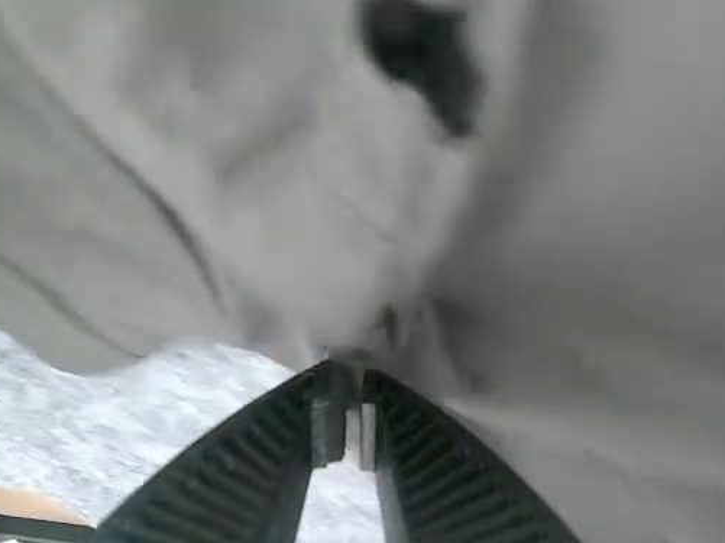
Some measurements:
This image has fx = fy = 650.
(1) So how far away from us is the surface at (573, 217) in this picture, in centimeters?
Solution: Roughly 11.8 cm.
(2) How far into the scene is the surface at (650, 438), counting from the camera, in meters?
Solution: The camera is 0.145 m from the surface at (650, 438).
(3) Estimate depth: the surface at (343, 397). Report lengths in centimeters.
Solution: I'd estimate 12.7 cm.
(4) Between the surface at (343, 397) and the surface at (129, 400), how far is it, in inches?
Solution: The distance is about 3.0 in.
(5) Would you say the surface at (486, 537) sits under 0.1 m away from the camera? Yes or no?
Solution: yes
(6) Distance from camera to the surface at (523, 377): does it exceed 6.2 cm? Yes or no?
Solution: yes
